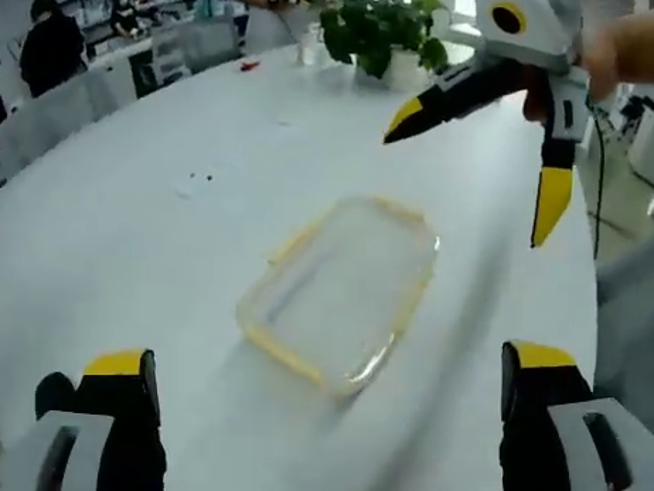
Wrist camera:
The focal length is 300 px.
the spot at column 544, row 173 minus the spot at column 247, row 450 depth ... -5.6 cm.
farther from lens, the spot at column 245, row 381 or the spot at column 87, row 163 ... The spot at column 87, row 163.
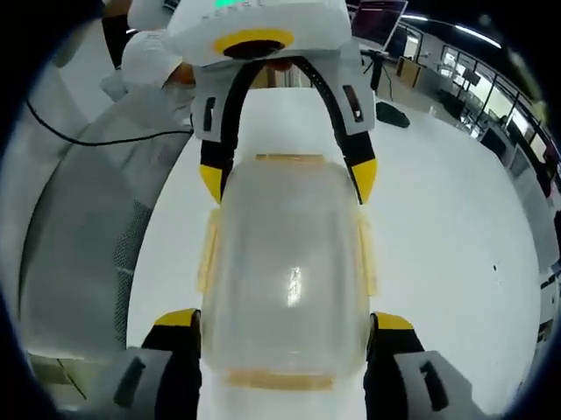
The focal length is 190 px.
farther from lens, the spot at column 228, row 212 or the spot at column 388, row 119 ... The spot at column 388, row 119.
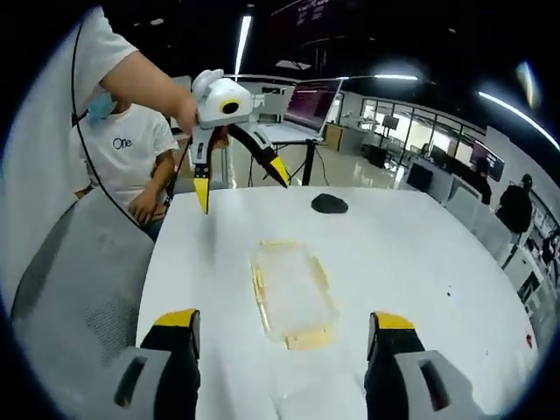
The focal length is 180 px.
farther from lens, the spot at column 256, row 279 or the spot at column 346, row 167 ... The spot at column 346, row 167.
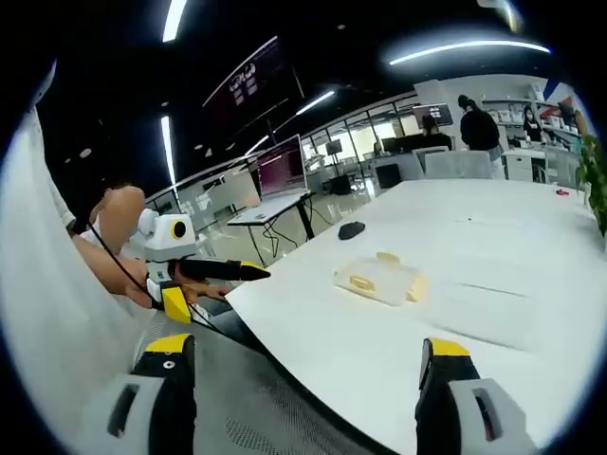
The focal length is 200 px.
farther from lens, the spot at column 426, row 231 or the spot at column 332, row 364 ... The spot at column 426, row 231.
